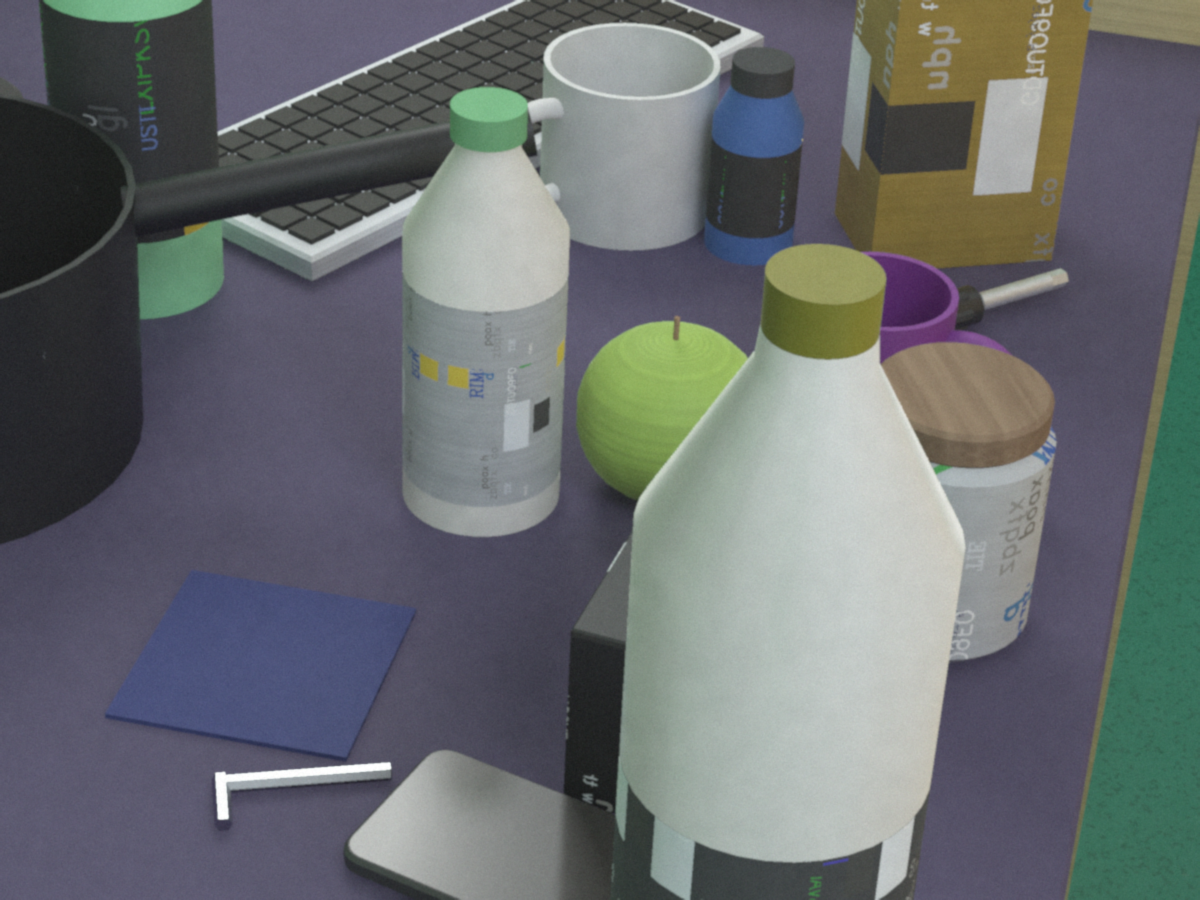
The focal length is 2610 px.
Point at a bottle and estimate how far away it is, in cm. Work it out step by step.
Position in the image: (755, 160)
Opposite edges: (746, 264), (764, 47)
Size in the image = sqrt((764 - 746)^2 + (264 - 47)^2) = 218 px
True size: about 10.6 cm
Distance from the camera = focal length * true size / size in the image = 2610 * 10.6 / 218 = 126.9 cm
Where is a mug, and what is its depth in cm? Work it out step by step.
Position in the image: (626, 143)
Opposite edges: (608, 248), (631, 23)
Size in the image = sqrt((631 - 608)^2 + (248 - 23)^2) = 226 px
True size: about 11.9 cm
Distance from the camera = focal length * true size / size in the image = 2610 * 11.9 / 226 = 137.4 cm
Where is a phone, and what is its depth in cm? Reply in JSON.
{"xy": [482, 837], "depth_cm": 91.7}
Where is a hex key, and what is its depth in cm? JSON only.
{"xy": [287, 781], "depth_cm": 94.3}
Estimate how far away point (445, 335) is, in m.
1.031
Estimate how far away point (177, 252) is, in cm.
120.1
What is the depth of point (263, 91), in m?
1.416
